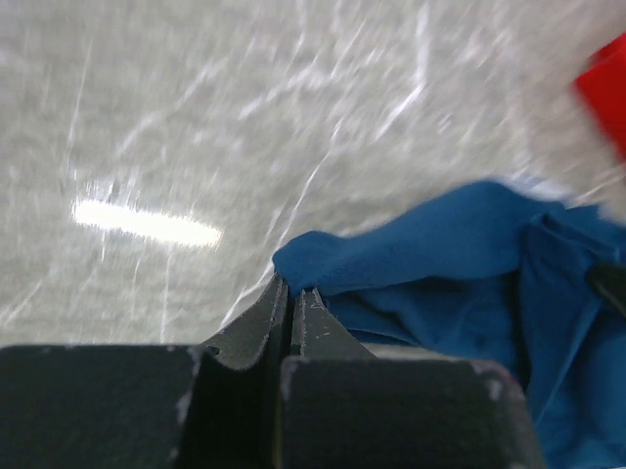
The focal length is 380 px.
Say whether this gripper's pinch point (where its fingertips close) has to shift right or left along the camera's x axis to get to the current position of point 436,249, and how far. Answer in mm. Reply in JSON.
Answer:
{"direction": "right", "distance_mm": 80}

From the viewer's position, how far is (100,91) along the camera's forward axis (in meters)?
0.29

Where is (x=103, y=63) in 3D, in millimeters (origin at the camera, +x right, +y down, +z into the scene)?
(-164, -137, 298)

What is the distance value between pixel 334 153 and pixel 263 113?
70 millimetres

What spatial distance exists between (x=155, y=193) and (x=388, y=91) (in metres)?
0.23

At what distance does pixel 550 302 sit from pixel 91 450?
0.31 metres

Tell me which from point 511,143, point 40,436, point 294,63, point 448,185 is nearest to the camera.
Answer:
point 40,436

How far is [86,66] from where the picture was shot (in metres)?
0.29

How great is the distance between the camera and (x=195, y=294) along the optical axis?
0.966 feet

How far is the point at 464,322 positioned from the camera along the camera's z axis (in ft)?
0.89

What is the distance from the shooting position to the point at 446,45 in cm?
38.7

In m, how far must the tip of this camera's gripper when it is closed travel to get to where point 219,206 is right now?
0.18

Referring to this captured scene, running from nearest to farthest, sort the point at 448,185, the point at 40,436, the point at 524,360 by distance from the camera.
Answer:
the point at 40,436 < the point at 524,360 < the point at 448,185

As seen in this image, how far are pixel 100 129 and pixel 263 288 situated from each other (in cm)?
17.6

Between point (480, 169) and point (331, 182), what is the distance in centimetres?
15.8

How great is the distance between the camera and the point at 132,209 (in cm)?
29.0

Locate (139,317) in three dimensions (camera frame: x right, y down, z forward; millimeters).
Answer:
(-128, 59, 282)

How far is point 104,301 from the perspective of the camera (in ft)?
0.91

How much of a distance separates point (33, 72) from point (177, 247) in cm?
16.9

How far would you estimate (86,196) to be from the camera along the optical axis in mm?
283

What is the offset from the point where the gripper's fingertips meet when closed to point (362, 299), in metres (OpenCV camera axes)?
(0.036, 0.019, 0.076)

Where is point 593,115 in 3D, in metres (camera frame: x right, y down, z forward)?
(0.311, -0.134, 0.418)

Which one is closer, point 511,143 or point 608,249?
point 608,249

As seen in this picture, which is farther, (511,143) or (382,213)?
(511,143)

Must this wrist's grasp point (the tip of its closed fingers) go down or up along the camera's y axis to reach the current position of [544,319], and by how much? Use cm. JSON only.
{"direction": "down", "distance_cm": 4.2}

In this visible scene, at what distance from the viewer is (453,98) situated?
0.38 meters

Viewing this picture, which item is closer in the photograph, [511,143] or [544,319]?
[544,319]
